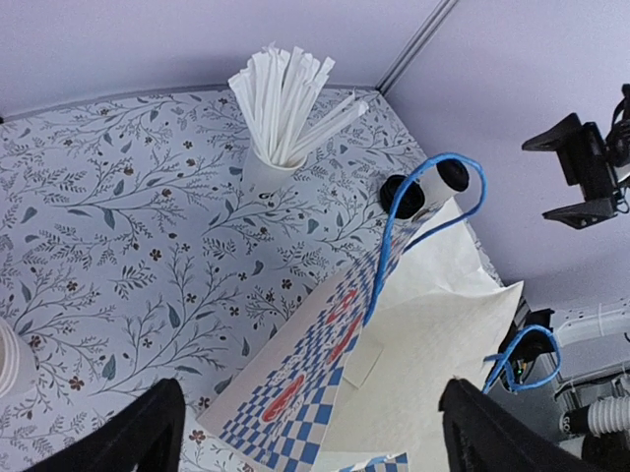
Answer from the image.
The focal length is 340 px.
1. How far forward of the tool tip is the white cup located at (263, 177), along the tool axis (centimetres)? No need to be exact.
41 centimeters.
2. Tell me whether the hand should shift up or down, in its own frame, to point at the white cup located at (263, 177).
Down.
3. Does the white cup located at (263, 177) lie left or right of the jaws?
Left.
